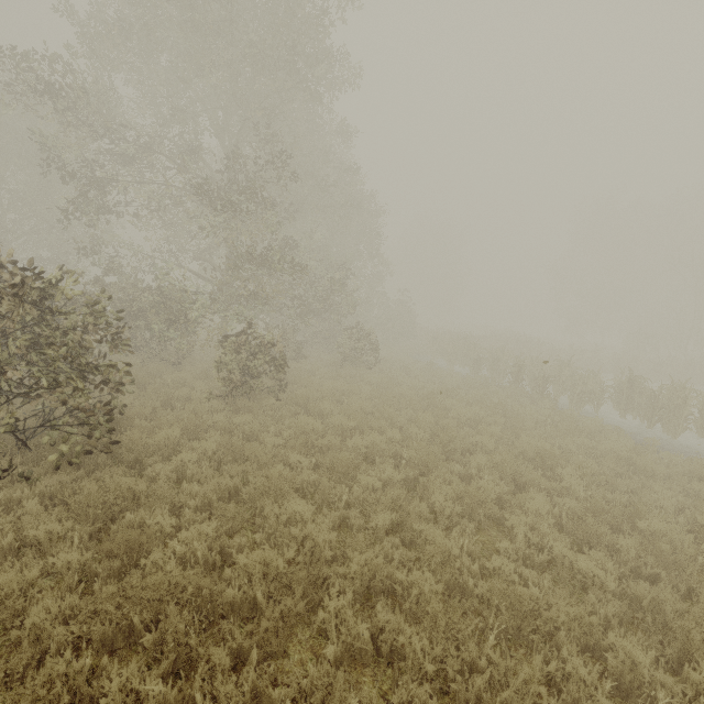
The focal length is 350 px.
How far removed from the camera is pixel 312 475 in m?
6.61

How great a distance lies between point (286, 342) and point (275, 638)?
14.0 metres

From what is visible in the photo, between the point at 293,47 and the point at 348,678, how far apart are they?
53.4ft

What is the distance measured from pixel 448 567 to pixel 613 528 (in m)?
3.78

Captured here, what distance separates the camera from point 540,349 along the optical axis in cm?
2752

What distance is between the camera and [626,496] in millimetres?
6719

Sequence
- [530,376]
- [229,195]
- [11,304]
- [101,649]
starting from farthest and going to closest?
[530,376], [229,195], [11,304], [101,649]

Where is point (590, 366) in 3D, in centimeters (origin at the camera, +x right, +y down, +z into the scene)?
(1695, 106, 2505)

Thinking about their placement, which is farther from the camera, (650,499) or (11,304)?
(650,499)

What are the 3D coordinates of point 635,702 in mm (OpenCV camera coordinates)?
(2732, 3379, 3395)

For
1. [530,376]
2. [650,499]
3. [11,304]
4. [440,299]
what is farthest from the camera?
[440,299]

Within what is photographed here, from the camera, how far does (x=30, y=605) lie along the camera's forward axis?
3.61 m

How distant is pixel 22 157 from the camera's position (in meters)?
20.1

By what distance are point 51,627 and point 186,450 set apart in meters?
3.72

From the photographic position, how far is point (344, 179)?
20.1 m

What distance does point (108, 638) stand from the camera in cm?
347

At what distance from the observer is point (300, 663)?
3535 millimetres

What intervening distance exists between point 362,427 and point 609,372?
25575 millimetres

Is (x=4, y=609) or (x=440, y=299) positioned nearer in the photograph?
(x=4, y=609)

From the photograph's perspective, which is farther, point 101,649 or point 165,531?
point 165,531

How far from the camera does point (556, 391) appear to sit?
15.5 metres
